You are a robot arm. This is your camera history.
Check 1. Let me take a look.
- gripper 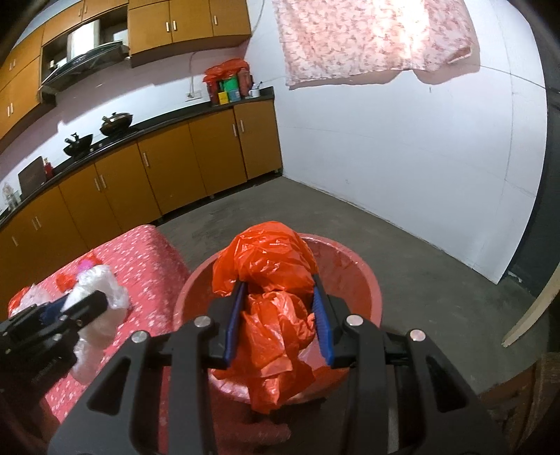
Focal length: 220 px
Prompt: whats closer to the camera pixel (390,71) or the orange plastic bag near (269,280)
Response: the orange plastic bag near (269,280)

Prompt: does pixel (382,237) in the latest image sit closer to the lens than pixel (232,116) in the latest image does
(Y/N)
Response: Y

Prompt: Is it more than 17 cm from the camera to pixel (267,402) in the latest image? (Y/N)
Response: N

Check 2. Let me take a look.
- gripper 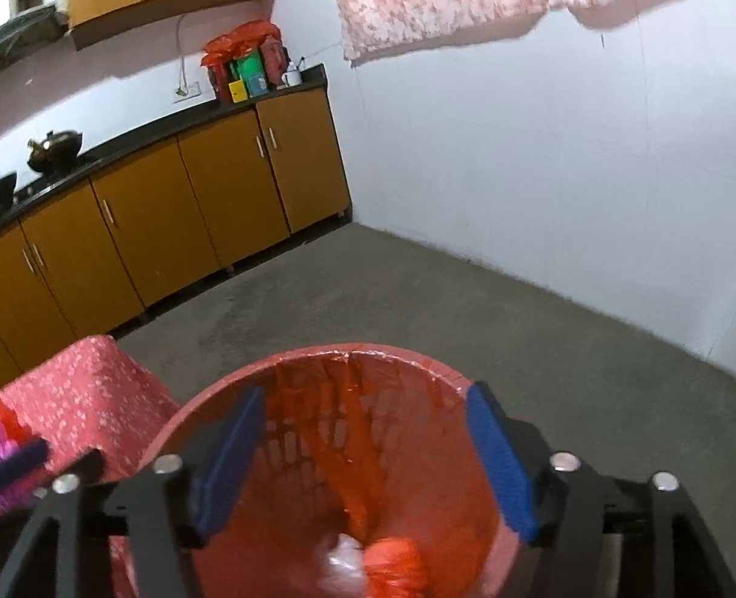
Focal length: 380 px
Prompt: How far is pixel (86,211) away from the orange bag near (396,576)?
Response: 161.4 cm

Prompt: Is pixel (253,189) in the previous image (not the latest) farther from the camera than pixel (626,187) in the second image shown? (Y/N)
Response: Y

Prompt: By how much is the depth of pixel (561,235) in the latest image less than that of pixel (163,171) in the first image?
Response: 41.9 cm

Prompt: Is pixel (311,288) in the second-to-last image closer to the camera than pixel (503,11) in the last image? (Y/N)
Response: Y

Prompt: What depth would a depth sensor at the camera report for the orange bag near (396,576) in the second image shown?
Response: 29.5 cm

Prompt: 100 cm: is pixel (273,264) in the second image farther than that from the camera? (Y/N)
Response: Y

